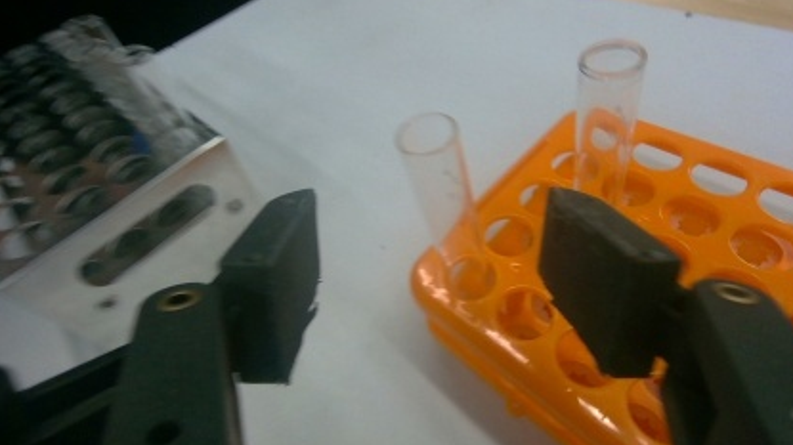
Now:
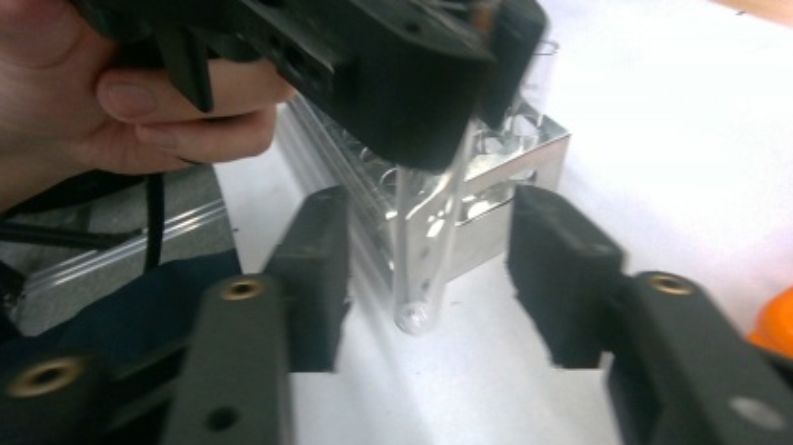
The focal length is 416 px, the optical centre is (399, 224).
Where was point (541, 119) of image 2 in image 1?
[198, 128]
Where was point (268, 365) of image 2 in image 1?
on the gripper
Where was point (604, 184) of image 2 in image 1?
[341, 170]
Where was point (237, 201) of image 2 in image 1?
out of view
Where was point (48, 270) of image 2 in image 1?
out of view
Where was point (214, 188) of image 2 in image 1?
hidden
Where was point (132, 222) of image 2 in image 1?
out of view
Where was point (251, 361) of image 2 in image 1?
on the gripper
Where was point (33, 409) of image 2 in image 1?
on the gripper
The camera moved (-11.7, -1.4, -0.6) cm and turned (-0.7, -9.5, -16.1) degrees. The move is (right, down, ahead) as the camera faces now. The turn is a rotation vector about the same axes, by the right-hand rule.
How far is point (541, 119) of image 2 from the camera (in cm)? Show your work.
Same point in image 1: (198, 128)
Lens distortion: small
Corrected for the turn = (198, 128) rotated by (0.7, 9.5, 16.1) degrees = (309, 88)
Disparity in x = 309 − 541 = -232 px
Pixels from centre = 309 − 399 = -90 px
Depth = (focal length × move right − pixels from centre × move ahead) / disparity = (416 × (-11.7) − (-90) × (-0.6)) / (-232) = (-4867.2 − 54) / (-232) = -4921.2 / (-232) = 21.2 cm
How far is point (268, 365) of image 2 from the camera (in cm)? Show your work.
Same point in image 1: it moves with the camera, so can't triangulate
Depth ≈ 5.9 cm
